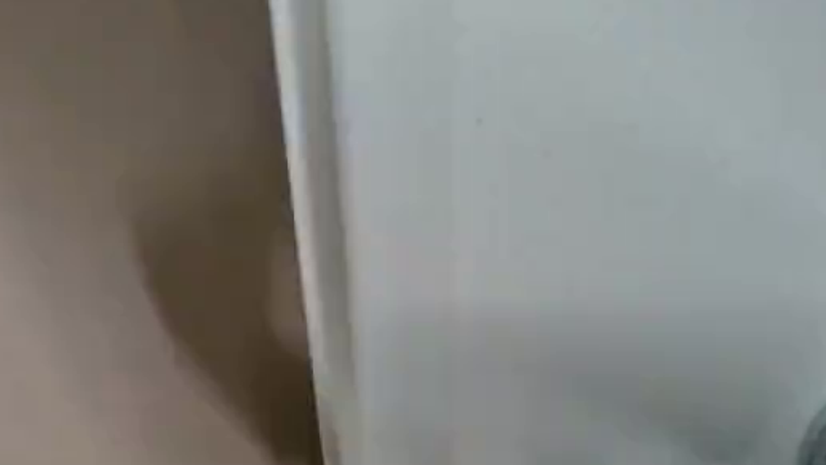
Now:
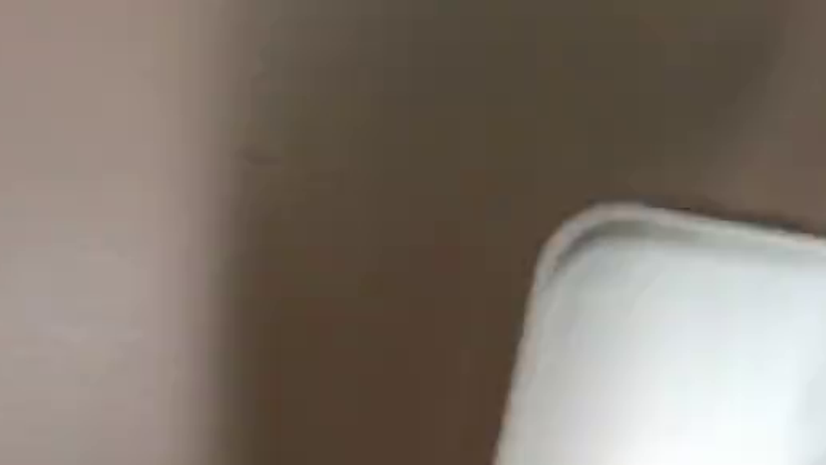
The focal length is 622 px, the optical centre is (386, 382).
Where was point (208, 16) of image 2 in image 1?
out of view
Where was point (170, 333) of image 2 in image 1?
out of view
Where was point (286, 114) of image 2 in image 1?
out of view
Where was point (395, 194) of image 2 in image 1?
out of view
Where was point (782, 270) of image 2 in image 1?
out of view
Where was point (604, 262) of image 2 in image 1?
out of view
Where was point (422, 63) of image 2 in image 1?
out of view
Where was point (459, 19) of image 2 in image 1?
out of view
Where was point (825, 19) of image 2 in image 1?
out of view
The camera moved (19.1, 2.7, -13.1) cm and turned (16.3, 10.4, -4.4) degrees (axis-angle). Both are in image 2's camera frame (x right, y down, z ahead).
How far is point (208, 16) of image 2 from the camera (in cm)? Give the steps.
In image 1: out of view, so can't triangulate
Depth by eye ~ 23.4 cm
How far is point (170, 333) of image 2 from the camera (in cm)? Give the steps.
In image 1: out of view, so can't triangulate
Depth by eye ~ 26.7 cm
